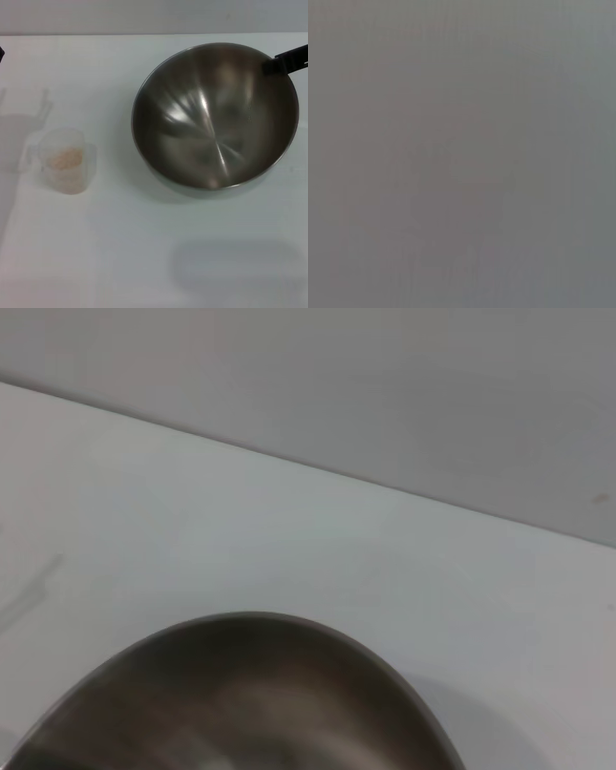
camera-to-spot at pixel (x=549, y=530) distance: 39.6 cm
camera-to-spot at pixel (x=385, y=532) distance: 41.6 cm
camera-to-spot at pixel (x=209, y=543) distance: 42.2 cm
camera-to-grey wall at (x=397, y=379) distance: 35.6 cm
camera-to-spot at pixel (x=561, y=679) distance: 33.5 cm
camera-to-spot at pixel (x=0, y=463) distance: 49.6 cm
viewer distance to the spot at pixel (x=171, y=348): 42.6 cm
